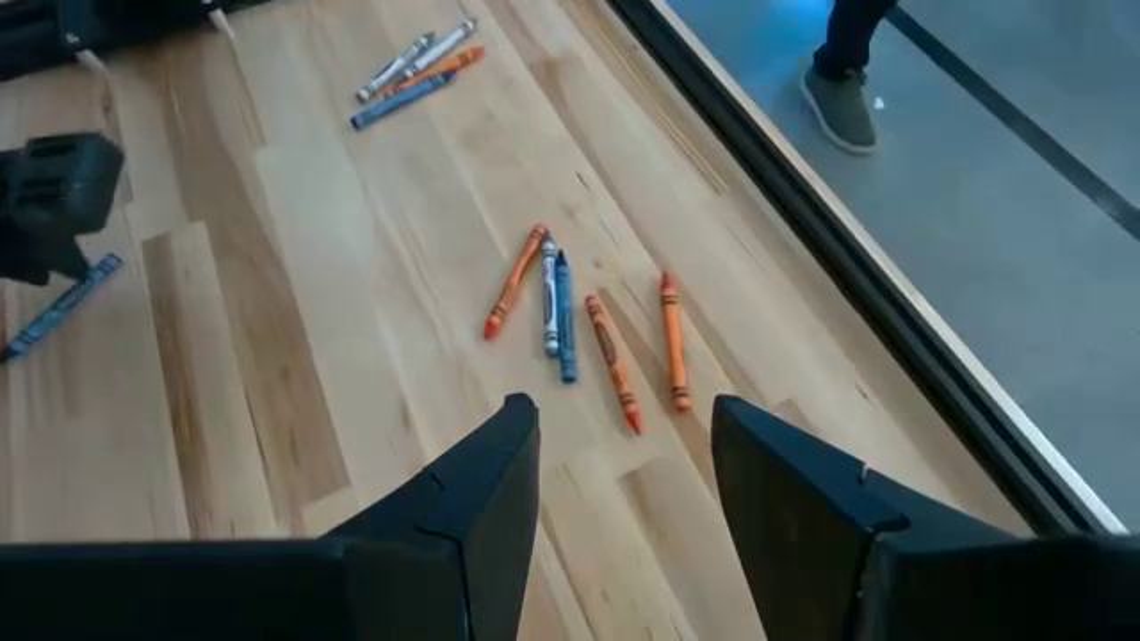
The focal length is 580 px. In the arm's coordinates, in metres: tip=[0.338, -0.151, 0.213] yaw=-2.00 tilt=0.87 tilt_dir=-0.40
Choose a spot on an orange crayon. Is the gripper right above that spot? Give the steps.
Orange crayon: pixel (670, 303)
Going straight down, the gripper lands at: (618, 559)
Offset right in the image ≈ 0.036 m
Offset up in the image ≈ 0.149 m
Image right, in the arm's axes = (cos(yaw), sin(yaw)) = (cos(-2.00), sin(-2.00)) = (-0.416, -0.909)
Image up, in the arm's axes = (-sin(yaw), cos(yaw)) = (0.909, -0.416)
Move = offset right × image right + offset up × image up = 0.036 × (-0.416, -0.909) + 0.149 × (0.909, -0.416) = (0.120, -0.095) m
Target = tip + move = (0.338, -0.151) + (0.120, -0.095) = (0.458, -0.246) m
Distance to move = √(0.120² + (-0.095)²) = 0.153 m
Lined up (within 0.02 m)? 0.153 ≥ 0.02, so no
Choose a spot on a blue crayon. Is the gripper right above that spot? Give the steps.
Blue crayon: pixel (57, 312)
Going straight down, the gripper lands at: (618, 559)
Offset right in the image ≈ -0.364 m
Offset up in the image ≈ 0.148 m
Image right, in the arm's axes = (cos(yaw), sin(yaw)) = (cos(-2.00), sin(-2.00)) = (-0.416, -0.909)
Image up, in the arm's axes = (-sin(yaw), cos(yaw)) = (0.909, -0.416)
Move = offset right × image right + offset up × image up = -0.364 × (-0.416, -0.909) + 0.148 × (0.909, -0.416) = (0.286, 0.269) m
Target = tip + move = (0.338, -0.151) + (0.286, 0.269) = (0.624, 0.118) m
Distance to move = √(0.286² + 0.269²) = 0.393 m
Lined up (within 0.02 m)? 0.393 ≥ 0.02, so no
